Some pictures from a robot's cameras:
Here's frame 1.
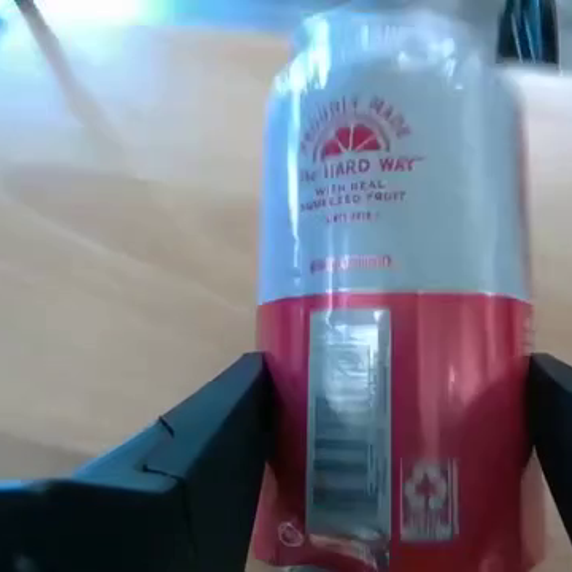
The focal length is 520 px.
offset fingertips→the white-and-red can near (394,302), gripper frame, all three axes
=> left 0.5cm, up 2.4cm and back 1.7cm
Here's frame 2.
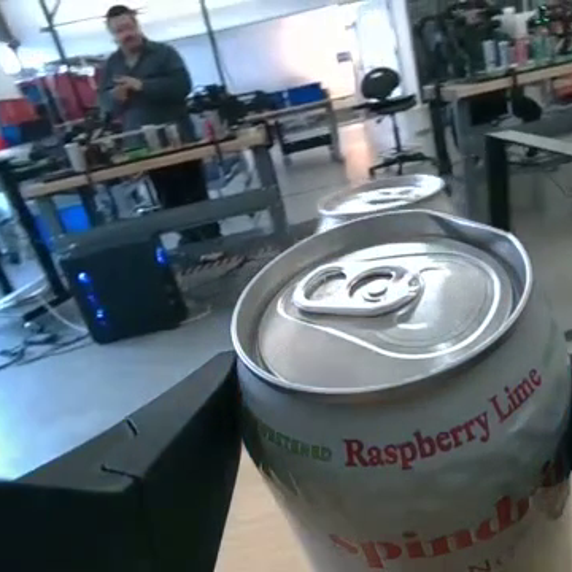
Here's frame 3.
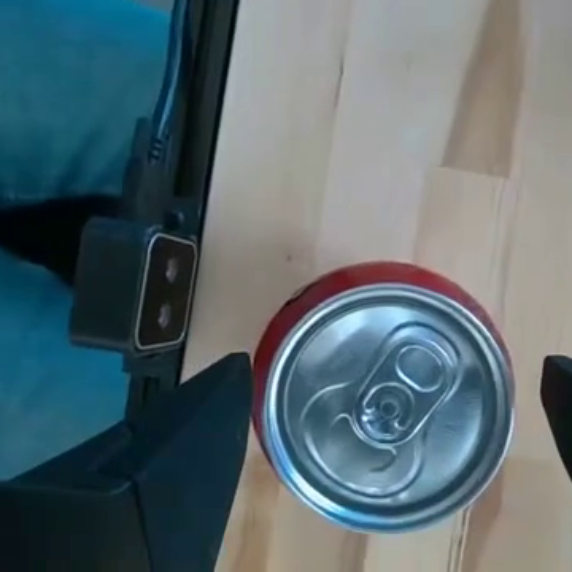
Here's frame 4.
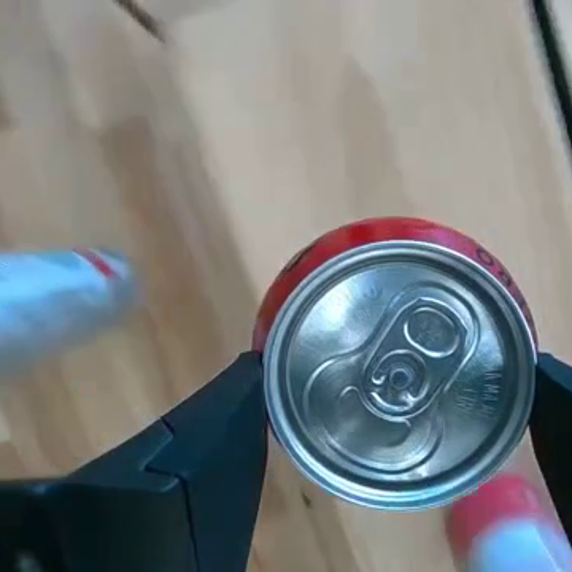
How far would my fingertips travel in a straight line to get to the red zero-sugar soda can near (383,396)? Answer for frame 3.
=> 0.8cm
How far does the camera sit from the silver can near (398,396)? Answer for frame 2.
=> 7.6cm
